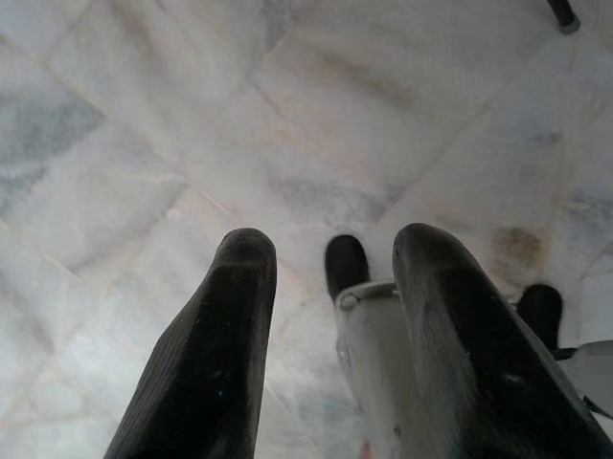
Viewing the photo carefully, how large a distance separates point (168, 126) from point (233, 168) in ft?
0.42

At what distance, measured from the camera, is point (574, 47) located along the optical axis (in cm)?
63.9

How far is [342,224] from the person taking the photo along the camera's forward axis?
64.1 centimetres

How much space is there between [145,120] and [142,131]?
0.064 ft

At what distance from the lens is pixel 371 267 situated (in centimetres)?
64.3

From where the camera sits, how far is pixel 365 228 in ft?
2.10

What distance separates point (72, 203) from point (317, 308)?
446mm

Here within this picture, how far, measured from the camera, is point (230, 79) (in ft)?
2.09

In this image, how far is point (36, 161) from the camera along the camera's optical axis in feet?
2.11

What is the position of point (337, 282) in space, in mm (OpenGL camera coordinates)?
(44, -89, -616)

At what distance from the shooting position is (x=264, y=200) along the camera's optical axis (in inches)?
25.20

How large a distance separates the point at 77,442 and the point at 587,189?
0.96m

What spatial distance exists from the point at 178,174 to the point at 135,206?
0.09m

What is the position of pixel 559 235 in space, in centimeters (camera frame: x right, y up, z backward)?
(41.7, -1.5, -64.1)

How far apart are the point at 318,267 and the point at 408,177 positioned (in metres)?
0.21

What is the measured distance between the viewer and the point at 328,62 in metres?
0.64

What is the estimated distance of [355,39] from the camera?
0.64 meters

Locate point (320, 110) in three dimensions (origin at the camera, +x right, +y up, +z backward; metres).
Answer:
(0.017, 0.192, -0.638)
